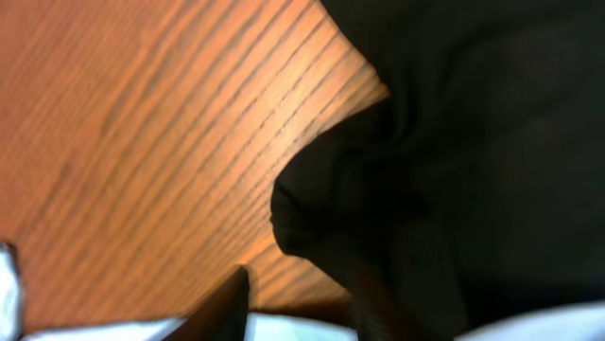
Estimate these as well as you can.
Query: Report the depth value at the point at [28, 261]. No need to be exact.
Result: 212mm.
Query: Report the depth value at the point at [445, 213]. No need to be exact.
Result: 163mm.
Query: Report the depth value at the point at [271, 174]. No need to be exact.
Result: 173mm.
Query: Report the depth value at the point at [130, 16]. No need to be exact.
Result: 165mm.
